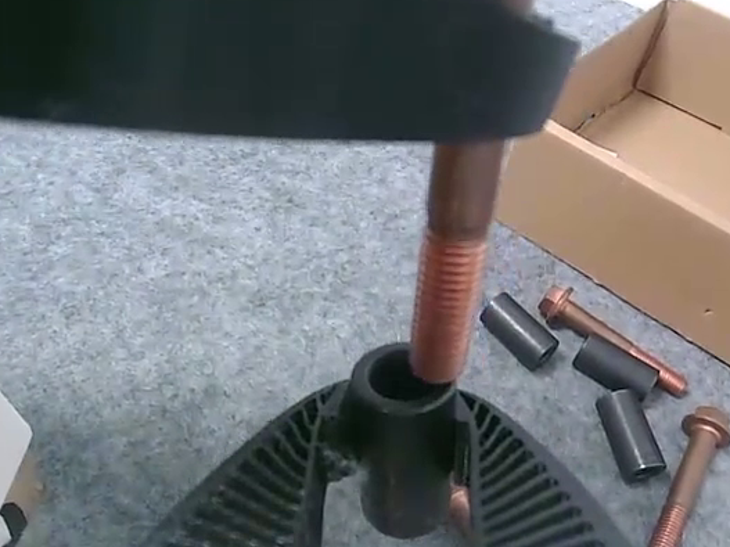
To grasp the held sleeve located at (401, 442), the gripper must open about 22 mm.
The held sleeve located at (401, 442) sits 112 mm from the camera.
